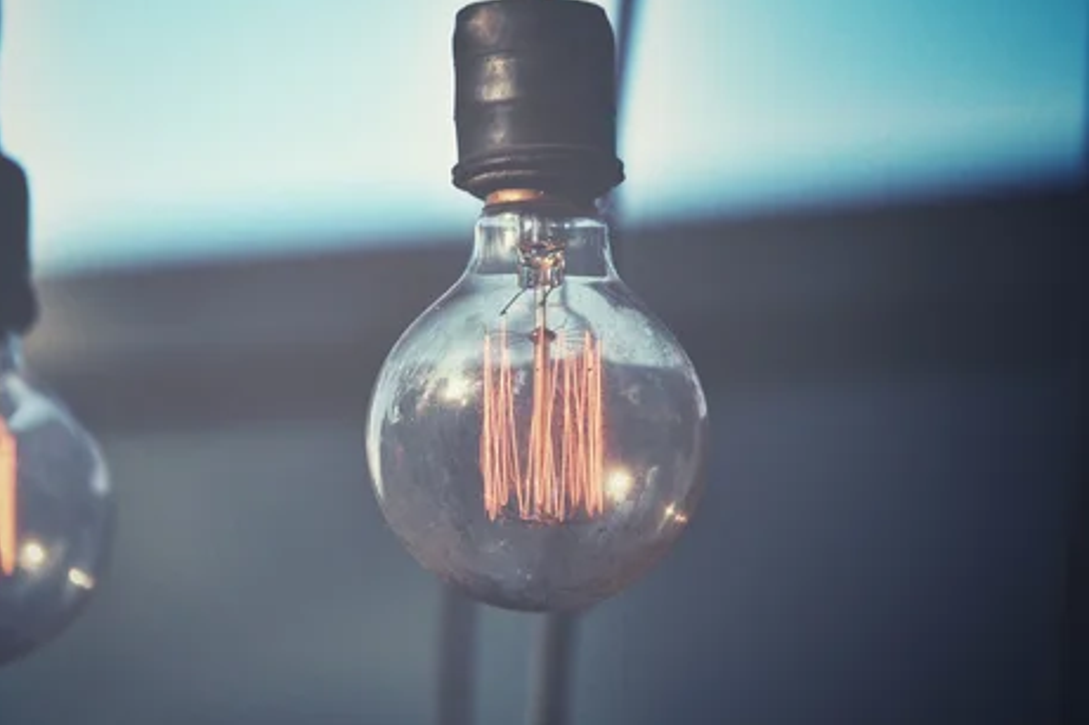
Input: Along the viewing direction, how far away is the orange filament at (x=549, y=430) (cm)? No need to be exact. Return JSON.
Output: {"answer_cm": 48}
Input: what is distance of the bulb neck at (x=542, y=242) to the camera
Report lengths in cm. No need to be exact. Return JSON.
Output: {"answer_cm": 50}
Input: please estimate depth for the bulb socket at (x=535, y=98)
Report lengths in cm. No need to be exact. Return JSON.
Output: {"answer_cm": 49}
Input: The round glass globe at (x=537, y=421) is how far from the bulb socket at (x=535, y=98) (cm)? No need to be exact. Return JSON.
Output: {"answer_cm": 8}
